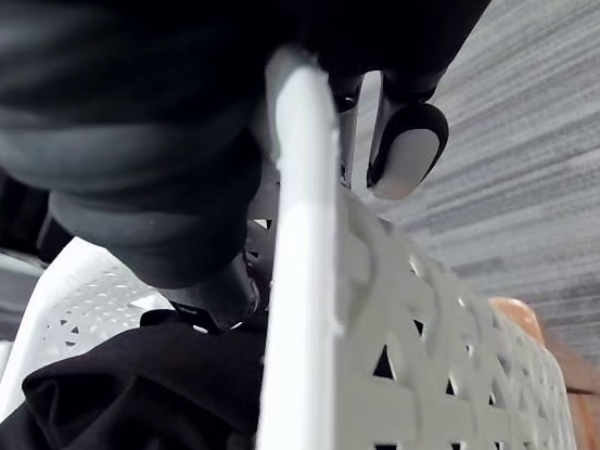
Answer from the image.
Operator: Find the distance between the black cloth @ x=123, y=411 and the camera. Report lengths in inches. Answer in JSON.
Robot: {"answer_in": 4.4}
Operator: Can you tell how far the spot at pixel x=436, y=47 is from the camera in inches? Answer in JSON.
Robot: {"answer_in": 2.8}
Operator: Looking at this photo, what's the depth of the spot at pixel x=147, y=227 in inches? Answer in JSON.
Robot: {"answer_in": 2.5}
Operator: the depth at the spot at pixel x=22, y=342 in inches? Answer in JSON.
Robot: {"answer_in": 9.4}
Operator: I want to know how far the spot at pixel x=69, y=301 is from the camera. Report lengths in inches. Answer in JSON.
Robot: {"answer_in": 9.0}
